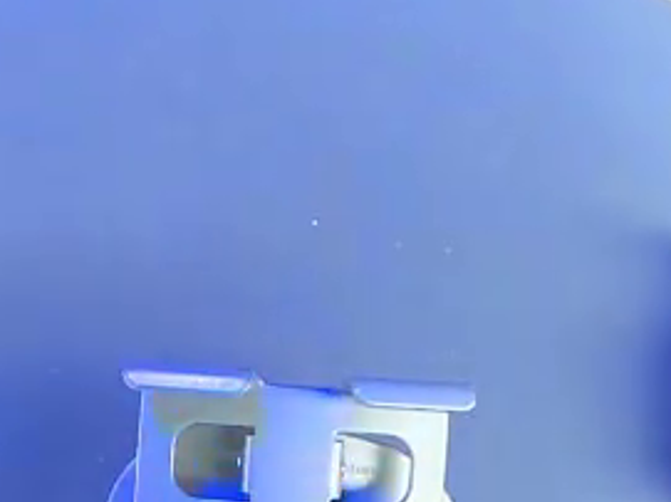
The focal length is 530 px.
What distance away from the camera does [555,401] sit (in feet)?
0.779

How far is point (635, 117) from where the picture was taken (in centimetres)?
31.4

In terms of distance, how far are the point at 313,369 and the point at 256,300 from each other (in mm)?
39

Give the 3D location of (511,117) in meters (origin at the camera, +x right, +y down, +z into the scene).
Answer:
(0.102, -0.081, 0.288)

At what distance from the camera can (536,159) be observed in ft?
0.922

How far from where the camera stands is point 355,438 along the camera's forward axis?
91 mm

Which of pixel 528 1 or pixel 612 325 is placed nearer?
pixel 612 325

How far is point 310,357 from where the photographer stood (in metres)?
0.223

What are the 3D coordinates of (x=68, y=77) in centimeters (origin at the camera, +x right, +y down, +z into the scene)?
(-14.0, -10.3, 25.1)

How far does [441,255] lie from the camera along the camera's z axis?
250 mm

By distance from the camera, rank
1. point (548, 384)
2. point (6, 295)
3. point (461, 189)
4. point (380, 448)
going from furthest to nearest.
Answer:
point (461, 189) > point (548, 384) > point (6, 295) > point (380, 448)

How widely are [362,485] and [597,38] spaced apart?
37.5 centimetres

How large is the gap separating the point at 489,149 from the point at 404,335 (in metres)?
0.117

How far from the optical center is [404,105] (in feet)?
0.905

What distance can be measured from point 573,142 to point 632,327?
0.113m

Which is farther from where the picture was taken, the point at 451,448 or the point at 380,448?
the point at 451,448

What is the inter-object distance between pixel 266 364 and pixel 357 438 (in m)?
0.133

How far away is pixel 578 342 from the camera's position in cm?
25.0

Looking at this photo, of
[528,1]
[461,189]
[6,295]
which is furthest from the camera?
[528,1]

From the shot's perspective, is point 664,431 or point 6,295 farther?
point 664,431

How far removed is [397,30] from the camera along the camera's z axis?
0.294m

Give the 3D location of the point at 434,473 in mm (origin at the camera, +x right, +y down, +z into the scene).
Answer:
(19, 40, 89)

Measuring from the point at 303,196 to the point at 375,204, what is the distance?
34mm
